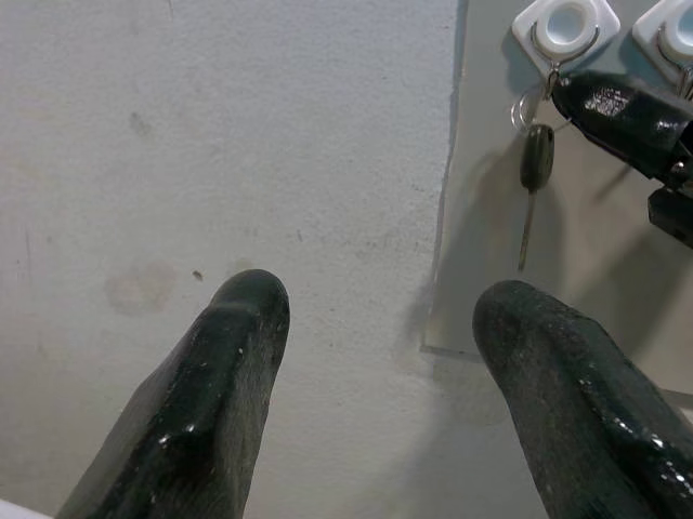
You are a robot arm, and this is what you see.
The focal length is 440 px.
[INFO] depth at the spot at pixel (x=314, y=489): 37 centimeters
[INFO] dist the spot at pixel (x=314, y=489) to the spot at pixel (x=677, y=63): 38 centimeters
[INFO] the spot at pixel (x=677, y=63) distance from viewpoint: 22 centimeters
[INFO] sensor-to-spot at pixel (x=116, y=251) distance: 36 centimeters
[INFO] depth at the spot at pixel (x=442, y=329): 30 centimeters
